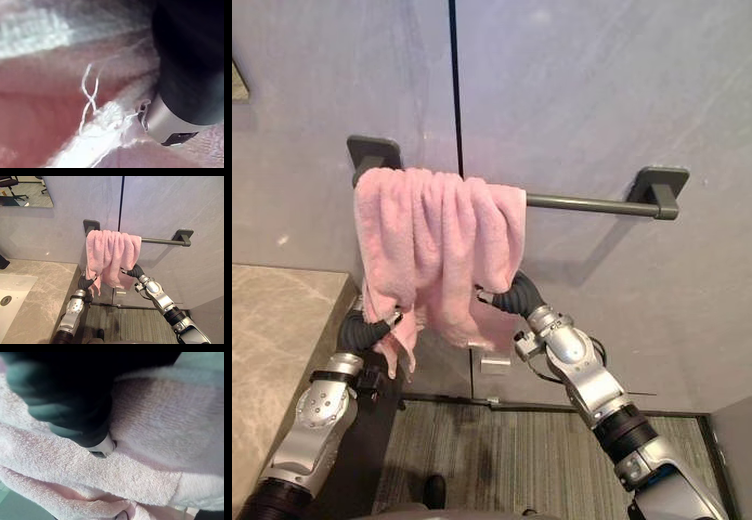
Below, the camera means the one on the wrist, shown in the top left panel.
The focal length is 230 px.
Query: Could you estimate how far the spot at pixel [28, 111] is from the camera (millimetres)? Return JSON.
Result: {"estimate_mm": 141}
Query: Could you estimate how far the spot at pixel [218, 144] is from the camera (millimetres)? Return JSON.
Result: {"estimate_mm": 104}
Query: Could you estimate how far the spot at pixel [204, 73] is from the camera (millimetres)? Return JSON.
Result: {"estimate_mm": 68}
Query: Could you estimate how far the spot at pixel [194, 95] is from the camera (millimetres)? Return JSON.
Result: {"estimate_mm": 73}
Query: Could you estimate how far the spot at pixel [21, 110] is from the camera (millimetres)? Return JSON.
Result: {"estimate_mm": 143}
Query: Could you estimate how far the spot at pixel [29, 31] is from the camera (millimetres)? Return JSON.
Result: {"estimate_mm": 136}
